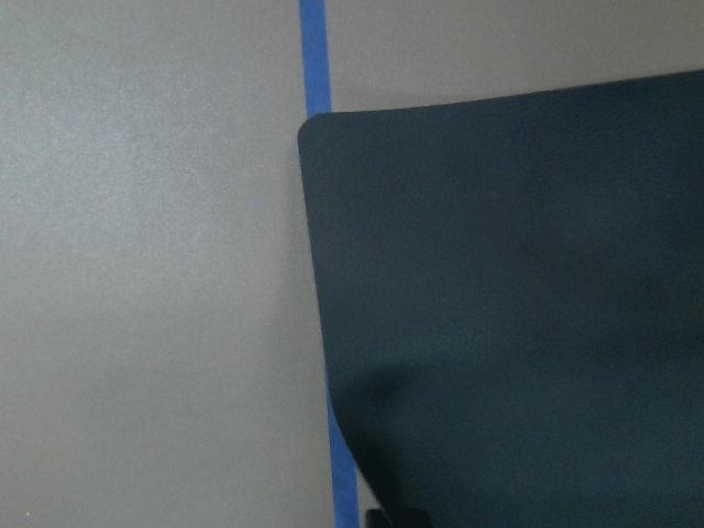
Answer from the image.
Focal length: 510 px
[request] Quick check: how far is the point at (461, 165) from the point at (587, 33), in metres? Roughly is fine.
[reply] About 0.07m.
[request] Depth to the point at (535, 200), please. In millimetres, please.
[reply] Maybe 190mm.
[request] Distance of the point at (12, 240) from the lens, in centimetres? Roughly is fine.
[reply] Roughly 21cm.
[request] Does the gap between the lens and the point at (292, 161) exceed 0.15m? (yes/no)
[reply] Yes
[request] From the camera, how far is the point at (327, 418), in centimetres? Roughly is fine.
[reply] The depth is 20cm.
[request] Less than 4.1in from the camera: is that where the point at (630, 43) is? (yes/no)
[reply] No
